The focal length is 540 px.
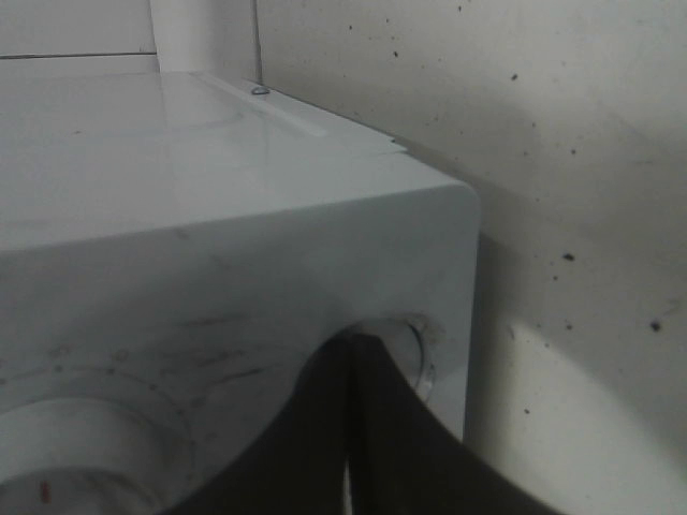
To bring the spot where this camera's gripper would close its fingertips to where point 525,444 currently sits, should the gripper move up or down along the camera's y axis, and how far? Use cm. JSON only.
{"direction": "down", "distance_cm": 2.4}

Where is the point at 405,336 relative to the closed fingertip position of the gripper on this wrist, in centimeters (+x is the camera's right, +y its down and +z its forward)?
(1.4, -0.9, 0.1)

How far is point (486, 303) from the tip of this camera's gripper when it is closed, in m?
0.052

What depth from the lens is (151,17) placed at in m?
0.791

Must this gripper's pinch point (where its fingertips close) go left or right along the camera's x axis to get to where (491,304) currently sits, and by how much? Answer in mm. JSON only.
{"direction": "right", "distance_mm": 41}

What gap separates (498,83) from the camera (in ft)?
0.433

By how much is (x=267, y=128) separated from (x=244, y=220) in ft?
0.264

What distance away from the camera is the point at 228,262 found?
0.098 m

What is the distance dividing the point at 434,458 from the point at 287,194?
2.27 inches

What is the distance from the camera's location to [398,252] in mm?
113

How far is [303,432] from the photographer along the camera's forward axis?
78 millimetres

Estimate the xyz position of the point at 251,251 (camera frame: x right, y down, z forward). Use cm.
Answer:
(-1.7, 0.3, 10.0)

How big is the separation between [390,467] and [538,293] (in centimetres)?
7.5

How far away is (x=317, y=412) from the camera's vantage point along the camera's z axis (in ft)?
0.277

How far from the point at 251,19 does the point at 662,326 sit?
0.991 feet

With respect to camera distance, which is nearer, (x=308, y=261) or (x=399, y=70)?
(x=308, y=261)

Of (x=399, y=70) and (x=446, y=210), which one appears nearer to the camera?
(x=446, y=210)

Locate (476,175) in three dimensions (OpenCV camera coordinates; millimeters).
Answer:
(36, -17, 146)

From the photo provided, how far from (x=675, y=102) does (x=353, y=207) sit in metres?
0.058

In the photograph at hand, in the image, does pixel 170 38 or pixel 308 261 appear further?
pixel 170 38

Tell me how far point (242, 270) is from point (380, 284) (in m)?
0.030

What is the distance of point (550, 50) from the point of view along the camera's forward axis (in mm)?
115

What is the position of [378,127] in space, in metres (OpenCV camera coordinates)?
(0.013, -0.040, 0.197)

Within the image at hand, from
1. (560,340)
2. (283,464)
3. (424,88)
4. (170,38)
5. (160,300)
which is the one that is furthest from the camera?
(170,38)

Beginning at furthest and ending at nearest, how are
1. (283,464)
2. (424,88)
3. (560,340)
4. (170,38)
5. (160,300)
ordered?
(170,38) → (424,88) → (560,340) → (160,300) → (283,464)

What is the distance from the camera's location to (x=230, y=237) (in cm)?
9.7

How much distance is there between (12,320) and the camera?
87 millimetres
